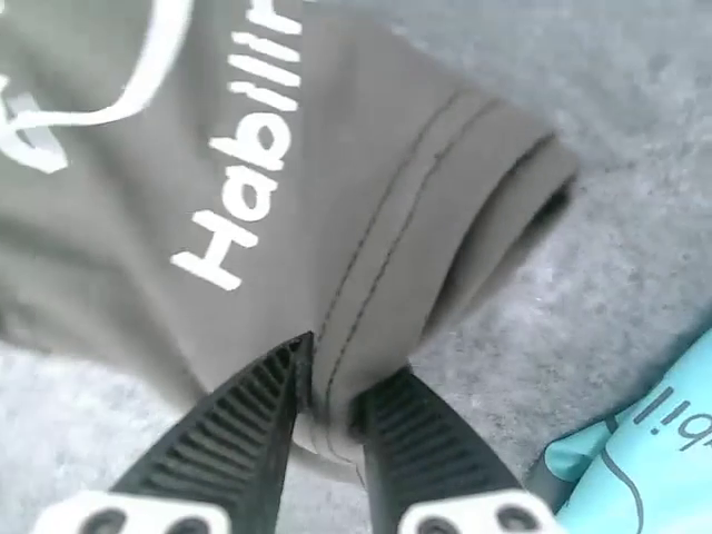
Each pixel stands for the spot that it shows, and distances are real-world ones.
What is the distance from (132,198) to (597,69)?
0.142m

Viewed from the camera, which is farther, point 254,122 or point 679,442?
point 679,442

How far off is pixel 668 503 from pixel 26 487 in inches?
11.37

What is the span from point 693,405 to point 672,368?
1.3 cm

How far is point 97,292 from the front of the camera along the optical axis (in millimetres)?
173

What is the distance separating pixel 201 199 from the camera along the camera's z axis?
0.520ft

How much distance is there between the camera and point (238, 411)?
0.326ft

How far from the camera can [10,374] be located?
208 mm

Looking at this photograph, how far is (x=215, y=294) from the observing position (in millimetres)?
171

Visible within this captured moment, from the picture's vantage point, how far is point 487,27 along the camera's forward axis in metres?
0.134

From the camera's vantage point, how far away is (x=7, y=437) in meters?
0.228

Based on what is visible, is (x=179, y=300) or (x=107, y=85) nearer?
(x=107, y=85)

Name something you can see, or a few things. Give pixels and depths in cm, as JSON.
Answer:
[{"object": "teal shirt", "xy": [656, 468], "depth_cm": 18.3}]

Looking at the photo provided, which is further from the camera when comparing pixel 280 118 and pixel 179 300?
pixel 179 300

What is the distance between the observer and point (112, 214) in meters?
0.161

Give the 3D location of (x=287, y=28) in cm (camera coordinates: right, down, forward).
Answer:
(-2.1, -6.3, 13.2)

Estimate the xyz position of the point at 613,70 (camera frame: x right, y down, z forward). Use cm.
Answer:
(6.7, -5.4, 13.7)

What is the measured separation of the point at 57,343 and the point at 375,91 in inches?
5.81
